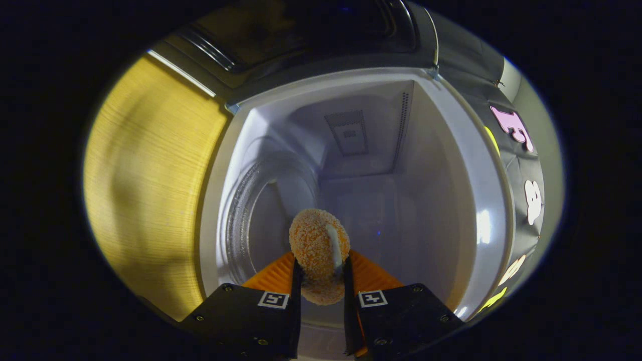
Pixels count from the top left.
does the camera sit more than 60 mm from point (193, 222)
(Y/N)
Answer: Y.
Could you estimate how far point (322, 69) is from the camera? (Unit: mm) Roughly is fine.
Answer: Approximately 113 mm.
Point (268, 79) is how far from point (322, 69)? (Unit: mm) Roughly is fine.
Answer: Close to 54 mm.
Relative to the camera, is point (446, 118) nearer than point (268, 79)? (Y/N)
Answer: Y.
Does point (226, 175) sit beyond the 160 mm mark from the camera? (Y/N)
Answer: N.
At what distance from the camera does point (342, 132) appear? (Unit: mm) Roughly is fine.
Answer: 193 mm.
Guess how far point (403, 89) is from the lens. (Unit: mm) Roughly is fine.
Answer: 113 mm.
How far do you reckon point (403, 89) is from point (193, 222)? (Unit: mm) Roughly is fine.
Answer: Roughly 252 mm.
